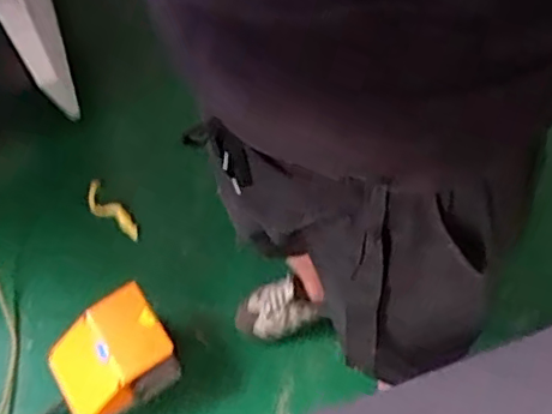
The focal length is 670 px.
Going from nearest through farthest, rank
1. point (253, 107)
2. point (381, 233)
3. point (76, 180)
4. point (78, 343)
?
point (253, 107), point (381, 233), point (78, 343), point (76, 180)

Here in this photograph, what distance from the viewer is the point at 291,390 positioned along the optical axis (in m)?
1.317

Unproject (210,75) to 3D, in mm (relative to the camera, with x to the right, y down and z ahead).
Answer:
(-41, -83, 425)

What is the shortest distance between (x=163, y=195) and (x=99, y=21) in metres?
0.549

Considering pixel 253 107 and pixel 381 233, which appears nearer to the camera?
pixel 253 107

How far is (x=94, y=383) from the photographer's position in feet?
4.137

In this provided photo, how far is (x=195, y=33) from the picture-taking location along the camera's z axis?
1.352 feet

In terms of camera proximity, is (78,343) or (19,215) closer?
(78,343)

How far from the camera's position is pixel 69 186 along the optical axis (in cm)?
163.2

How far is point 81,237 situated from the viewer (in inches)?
62.32

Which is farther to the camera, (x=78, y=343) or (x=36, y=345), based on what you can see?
(x=36, y=345)

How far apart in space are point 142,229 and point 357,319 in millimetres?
1081

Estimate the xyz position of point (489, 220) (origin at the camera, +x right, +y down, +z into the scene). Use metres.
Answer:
(0.164, 0.010, 0.514)

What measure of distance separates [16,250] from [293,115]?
4.103ft

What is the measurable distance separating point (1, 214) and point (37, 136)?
0.213m

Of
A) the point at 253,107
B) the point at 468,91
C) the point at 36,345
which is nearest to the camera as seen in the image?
the point at 468,91

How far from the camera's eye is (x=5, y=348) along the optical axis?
1.440 meters

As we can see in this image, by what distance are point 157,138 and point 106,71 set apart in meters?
0.234

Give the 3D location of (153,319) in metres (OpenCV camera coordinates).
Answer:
(-0.240, 0.221, 1.330)

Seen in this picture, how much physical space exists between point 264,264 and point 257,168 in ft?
3.243

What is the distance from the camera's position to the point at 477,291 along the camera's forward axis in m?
0.567

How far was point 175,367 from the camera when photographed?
132.3cm

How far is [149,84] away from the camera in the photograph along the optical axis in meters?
1.799
